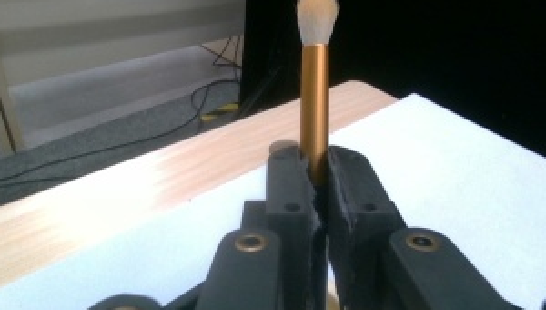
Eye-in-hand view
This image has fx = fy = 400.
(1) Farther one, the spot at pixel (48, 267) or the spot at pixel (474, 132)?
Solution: spot at pixel (474, 132)
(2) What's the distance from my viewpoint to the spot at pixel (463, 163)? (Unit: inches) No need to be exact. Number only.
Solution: 18
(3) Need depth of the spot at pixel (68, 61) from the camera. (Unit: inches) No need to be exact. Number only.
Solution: 51
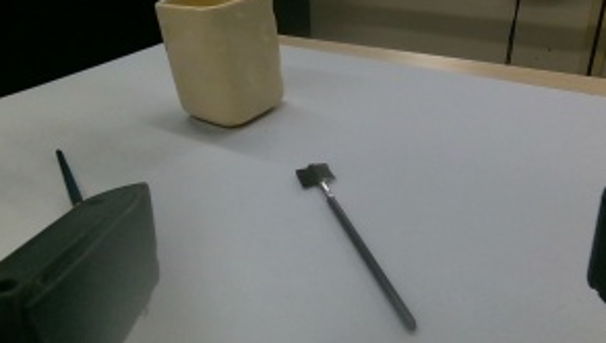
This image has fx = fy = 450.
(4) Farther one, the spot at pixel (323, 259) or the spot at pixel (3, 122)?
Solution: spot at pixel (3, 122)
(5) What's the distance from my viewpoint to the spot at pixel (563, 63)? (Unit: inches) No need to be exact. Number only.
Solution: 54
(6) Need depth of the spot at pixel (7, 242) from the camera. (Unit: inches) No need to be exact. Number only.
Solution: 12
